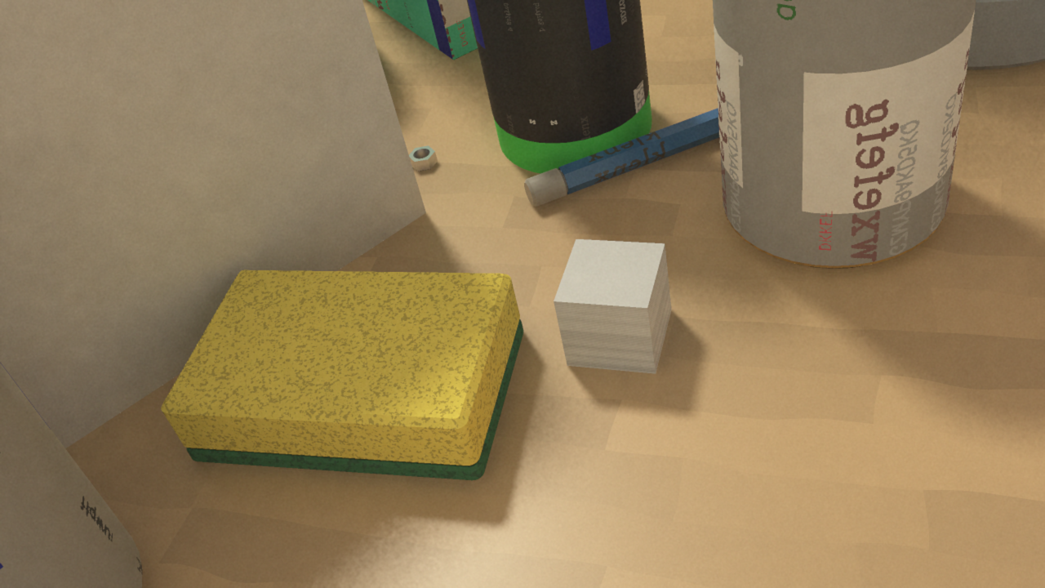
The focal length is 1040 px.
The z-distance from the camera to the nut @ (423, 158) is 41cm.
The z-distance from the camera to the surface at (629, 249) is 32cm.
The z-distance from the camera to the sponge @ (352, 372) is 30cm.
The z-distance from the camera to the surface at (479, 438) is 29cm.
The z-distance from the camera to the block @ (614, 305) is 30cm.
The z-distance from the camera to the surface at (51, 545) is 25cm.
